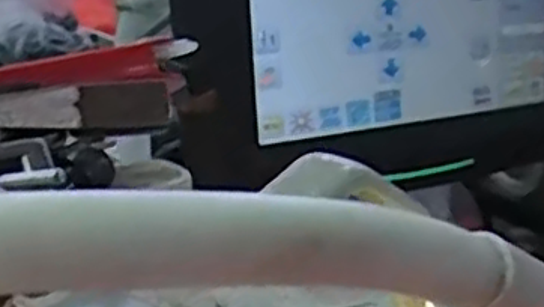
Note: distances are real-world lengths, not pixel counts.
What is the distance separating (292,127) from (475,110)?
92 mm

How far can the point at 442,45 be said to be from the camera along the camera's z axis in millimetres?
392

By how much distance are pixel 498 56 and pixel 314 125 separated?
9.6 centimetres

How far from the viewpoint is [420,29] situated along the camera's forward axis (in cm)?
38.4

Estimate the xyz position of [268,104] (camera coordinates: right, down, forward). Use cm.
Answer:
(-0.1, -2.0, 36.2)

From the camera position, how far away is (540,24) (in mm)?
409

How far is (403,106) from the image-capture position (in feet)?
1.27

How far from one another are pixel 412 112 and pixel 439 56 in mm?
28

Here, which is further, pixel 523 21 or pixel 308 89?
pixel 523 21

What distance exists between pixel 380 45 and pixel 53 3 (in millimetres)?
955

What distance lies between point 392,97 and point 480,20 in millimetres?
56

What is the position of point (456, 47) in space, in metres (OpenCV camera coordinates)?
(0.081, -0.047, 0.396)

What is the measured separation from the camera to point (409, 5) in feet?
1.25

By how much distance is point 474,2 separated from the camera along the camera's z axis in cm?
39.5

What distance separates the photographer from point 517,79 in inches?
16.14

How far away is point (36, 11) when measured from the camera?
124.4 centimetres

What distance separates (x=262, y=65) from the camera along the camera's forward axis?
357 mm

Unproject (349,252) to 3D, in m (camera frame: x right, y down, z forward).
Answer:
(0.007, 0.009, 0.085)

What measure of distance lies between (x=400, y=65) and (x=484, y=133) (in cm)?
6.0

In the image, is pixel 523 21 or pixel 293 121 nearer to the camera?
pixel 293 121
